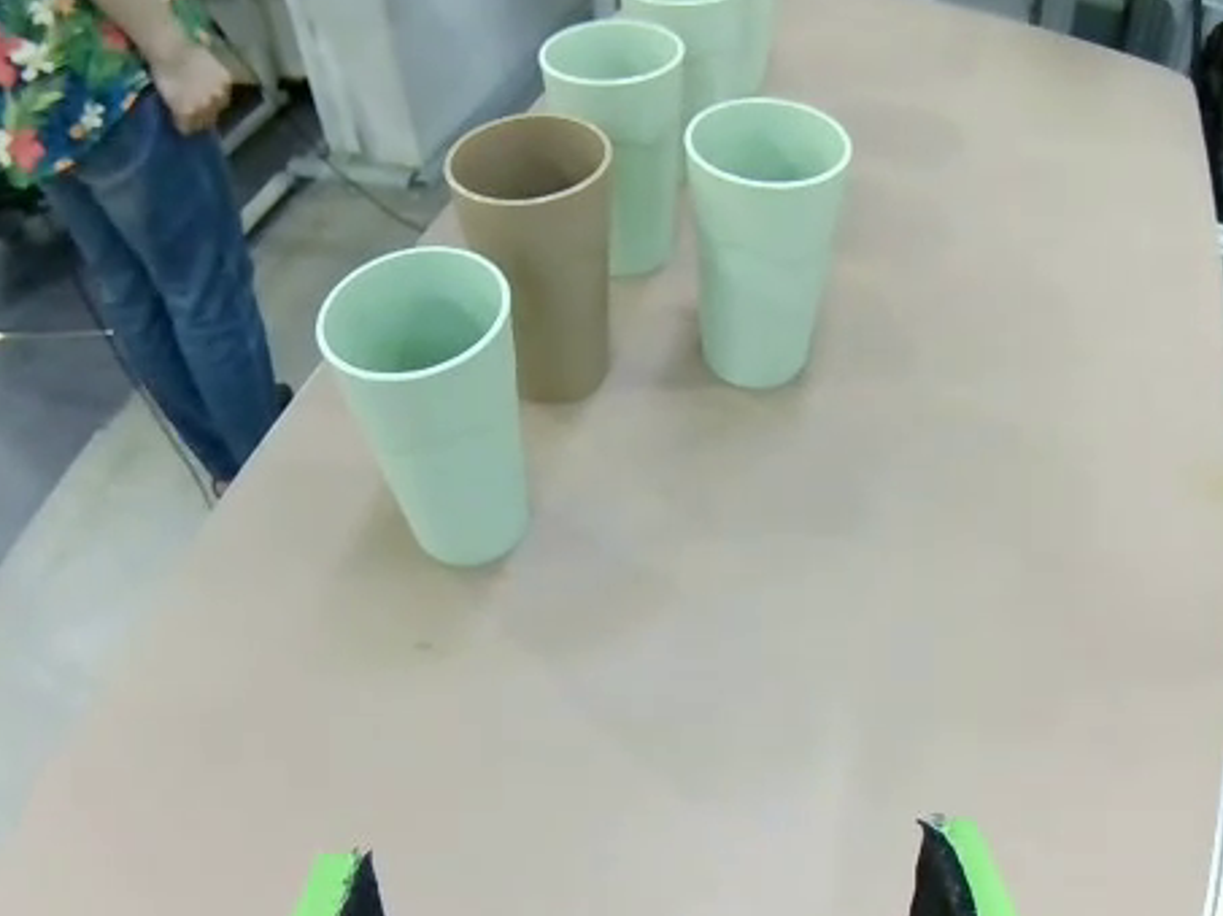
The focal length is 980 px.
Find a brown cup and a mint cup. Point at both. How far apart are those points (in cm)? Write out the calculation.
Brown cup: pixel (549, 228), depth ≈ 47.9 cm
Mint cup: pixel (417, 341), depth ≈ 48.2 cm
Offset across the image ≈ 8.9 cm
Depth offset = 48.2 - 47.9 = 0.3 cm
Distance = sqrt(offset across the image^2 + depth offset^2) = sqrt(8.9^2 + 0.3^2) = 8.9 cm
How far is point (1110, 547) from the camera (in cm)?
50.5
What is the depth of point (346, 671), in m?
0.512
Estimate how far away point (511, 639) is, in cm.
51.3
